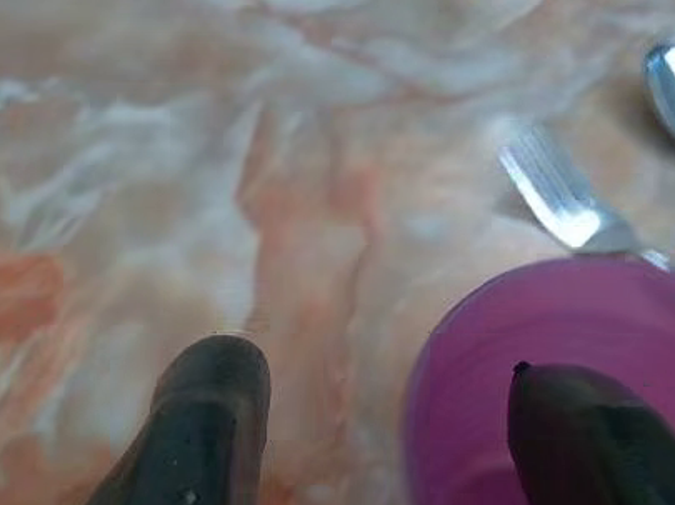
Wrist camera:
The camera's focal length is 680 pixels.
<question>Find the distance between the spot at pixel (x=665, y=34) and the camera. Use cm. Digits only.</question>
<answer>29.7</answer>
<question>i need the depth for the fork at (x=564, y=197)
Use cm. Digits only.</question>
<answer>24.1</answer>
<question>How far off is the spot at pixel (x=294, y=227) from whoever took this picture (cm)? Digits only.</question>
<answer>24.0</answer>
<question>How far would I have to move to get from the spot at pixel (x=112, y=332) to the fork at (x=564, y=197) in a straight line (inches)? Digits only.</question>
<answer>6.4</answer>
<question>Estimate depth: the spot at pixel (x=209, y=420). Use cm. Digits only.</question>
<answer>7.2</answer>
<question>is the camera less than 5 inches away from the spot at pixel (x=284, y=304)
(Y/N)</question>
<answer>N</answer>
